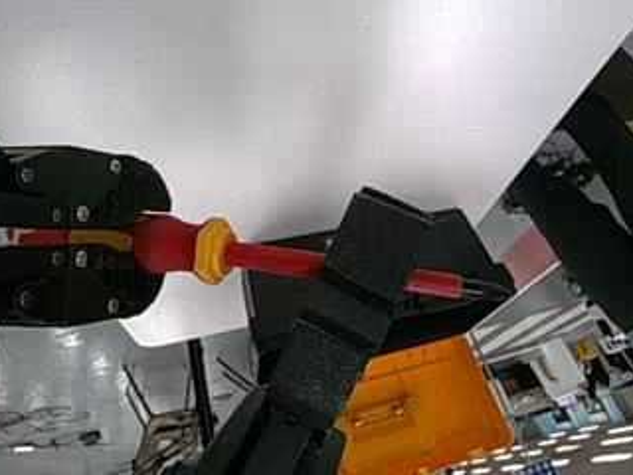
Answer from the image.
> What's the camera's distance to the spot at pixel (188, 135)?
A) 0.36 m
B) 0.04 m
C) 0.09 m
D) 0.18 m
A
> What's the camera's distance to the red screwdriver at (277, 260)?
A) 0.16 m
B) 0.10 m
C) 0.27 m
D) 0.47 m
A
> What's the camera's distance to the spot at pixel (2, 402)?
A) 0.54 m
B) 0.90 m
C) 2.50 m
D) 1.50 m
C
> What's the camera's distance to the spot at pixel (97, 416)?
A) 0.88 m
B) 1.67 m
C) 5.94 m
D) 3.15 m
D
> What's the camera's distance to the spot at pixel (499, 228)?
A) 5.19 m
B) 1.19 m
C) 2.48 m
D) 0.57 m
C
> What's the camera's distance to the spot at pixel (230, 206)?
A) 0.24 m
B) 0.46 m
B
